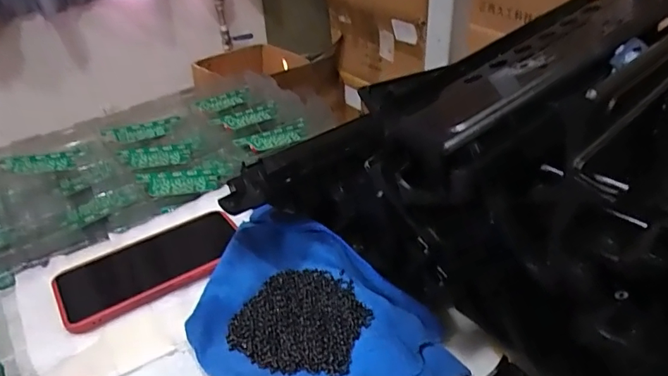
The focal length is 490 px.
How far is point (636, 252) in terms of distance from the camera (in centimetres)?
23.6

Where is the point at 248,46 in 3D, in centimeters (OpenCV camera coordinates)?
(-30.7, -50.7, 175.1)

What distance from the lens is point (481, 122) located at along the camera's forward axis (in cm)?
25.4

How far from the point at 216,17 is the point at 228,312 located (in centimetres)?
144.6

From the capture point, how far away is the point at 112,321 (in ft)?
1.30

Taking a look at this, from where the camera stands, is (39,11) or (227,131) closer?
(227,131)

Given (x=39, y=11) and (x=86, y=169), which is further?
(x=39, y=11)

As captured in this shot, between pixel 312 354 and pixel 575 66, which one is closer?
pixel 575 66

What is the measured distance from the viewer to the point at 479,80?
303 millimetres

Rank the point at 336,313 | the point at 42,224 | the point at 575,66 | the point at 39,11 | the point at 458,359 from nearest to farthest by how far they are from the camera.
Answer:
the point at 575,66 → the point at 458,359 → the point at 336,313 → the point at 42,224 → the point at 39,11

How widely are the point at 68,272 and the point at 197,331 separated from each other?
0.497 feet

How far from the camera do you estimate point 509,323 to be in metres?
0.34

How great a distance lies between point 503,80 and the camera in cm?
28.4

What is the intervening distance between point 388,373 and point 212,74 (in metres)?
1.48

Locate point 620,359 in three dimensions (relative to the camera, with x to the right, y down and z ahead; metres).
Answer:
(0.142, 0.085, 0.243)

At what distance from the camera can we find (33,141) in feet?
2.75

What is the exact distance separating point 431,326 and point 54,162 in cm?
67.5

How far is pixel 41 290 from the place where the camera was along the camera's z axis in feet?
1.41

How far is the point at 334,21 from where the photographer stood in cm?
180.2

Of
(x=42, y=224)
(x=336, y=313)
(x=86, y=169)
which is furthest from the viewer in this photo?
(x=86, y=169)

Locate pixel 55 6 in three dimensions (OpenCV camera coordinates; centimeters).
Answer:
(-75.7, -49.4, 133.1)

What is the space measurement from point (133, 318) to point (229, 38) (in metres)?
1.45

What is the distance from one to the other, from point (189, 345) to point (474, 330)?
0.22 m
